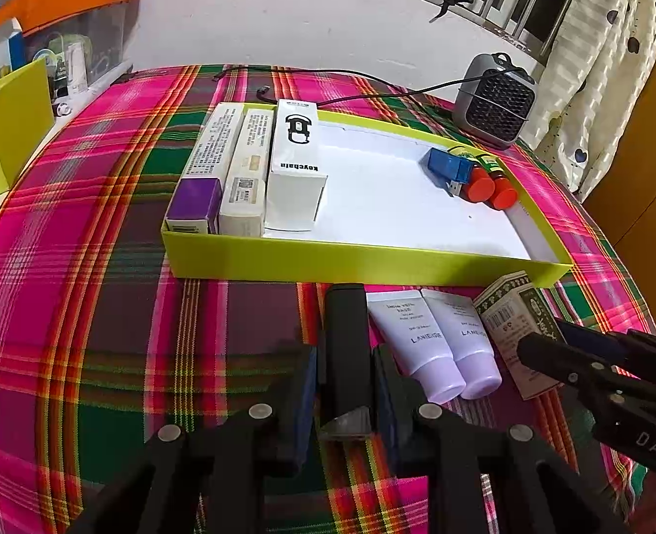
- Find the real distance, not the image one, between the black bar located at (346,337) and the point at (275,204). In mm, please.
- 83 millimeters.
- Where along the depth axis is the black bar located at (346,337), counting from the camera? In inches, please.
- 4.8 inches.
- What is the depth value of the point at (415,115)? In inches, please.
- 15.0 inches.
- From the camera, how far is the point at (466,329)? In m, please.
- 0.143 meters.
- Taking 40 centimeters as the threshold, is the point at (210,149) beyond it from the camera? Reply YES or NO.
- NO.
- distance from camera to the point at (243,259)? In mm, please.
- 140 millimeters.
